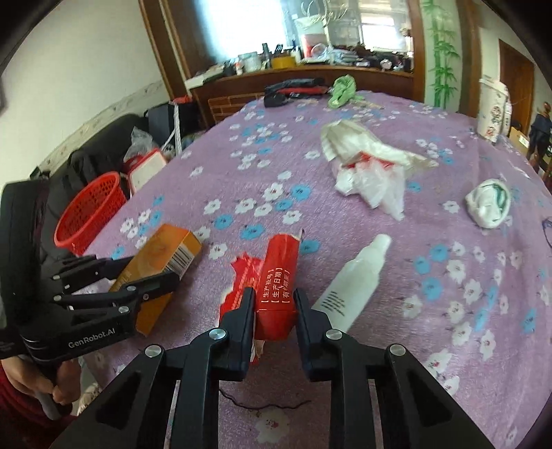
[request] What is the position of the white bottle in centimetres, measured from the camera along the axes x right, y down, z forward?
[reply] (5.7, 2.6, 13.5)
